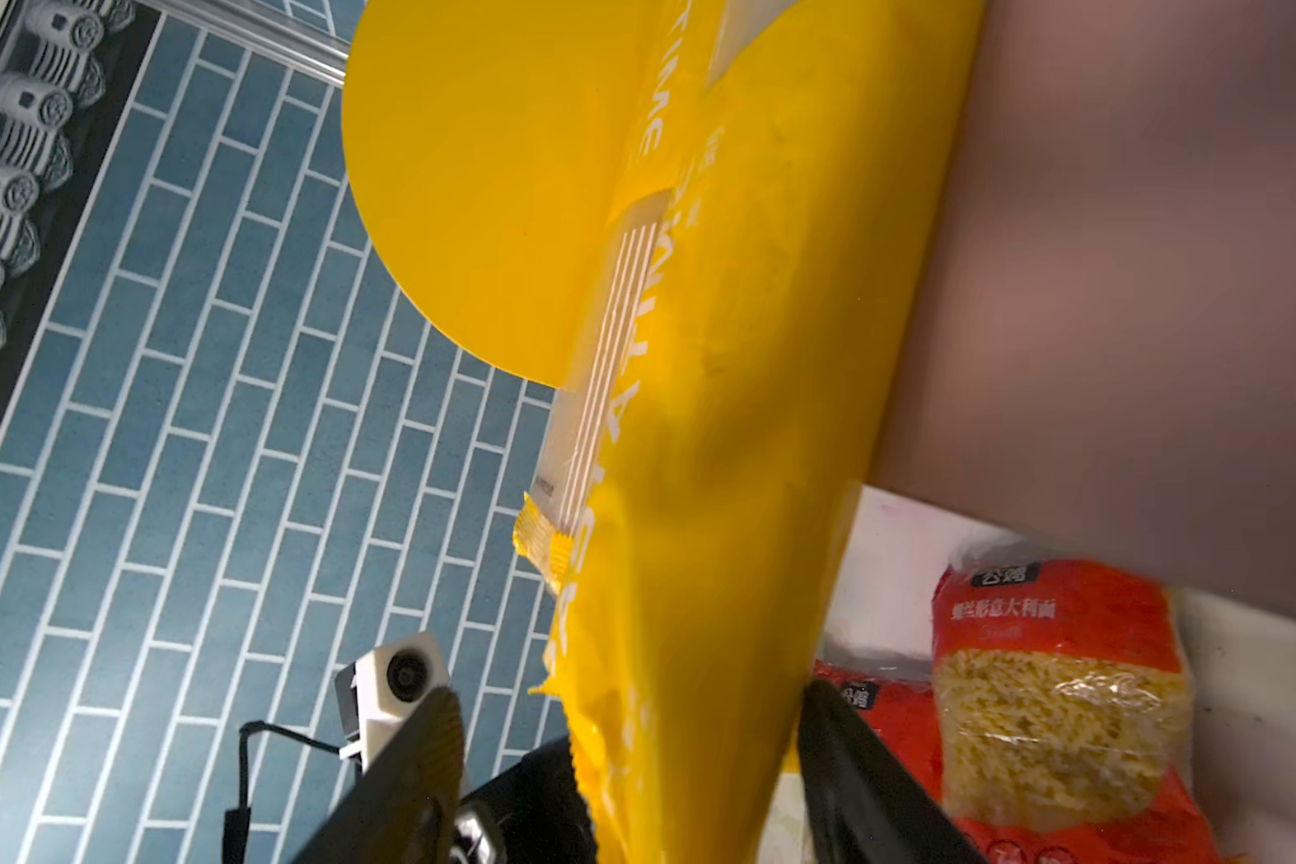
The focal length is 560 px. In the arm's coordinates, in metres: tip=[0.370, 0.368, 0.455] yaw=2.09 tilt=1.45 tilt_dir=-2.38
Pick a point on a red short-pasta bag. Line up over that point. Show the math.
Red short-pasta bag: at (1056, 698)
Going straight down, the gripper lands at: (626, 709)
Error right in the picture ≈ -0.125 m, after correcting for the viewing angle (in raw pixels, the point is right of the landing spot)
Error up in the picture ≈ 0.104 m
Picture right, in the arm's axes = (cos(yaw), sin(yaw)) = (cos(2.09), sin(2.09)) = (-0.496, 0.868)
Picture up, in the arm's axes = (-sin(yaw), cos(yaw)) = (-0.868, -0.496)
Move = error right * picture right + error up * picture up = -0.125 * (-0.496, 0.868) + 0.104 * (-0.868, -0.496) = (-0.028, -0.160) m
Goal = tip + move = (0.370, 0.368) + (-0.028, -0.160) = (0.342, 0.208) m
Length of the move = sqrt((-0.028)^2 + (-0.160)^2) = 0.162 m
Lined up before the move (within 0.02 m)? 0.162 >= 0.02, so no
